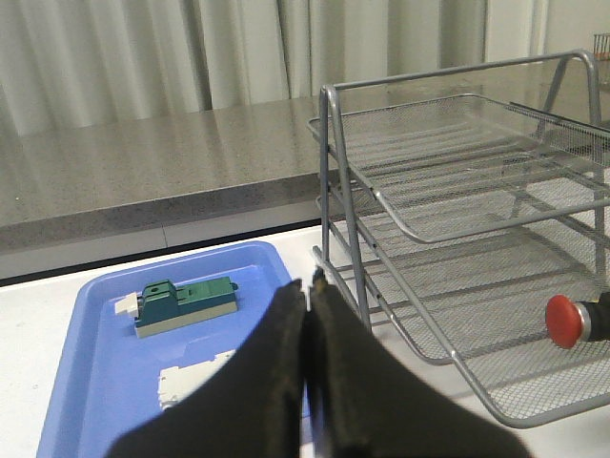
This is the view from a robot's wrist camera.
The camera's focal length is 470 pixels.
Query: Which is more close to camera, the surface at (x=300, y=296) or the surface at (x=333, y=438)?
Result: The surface at (x=333, y=438) is closest.
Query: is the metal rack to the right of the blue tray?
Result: yes, it's on the right
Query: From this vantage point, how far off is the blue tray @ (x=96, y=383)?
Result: Close to 489 millimeters.
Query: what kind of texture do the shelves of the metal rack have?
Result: they have a fine wire mesh texture.
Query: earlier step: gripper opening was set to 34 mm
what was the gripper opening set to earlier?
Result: the gripper opening was set to 34 mm.
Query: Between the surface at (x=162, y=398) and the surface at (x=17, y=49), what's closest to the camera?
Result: Pretty sure it's the surface at (x=162, y=398).
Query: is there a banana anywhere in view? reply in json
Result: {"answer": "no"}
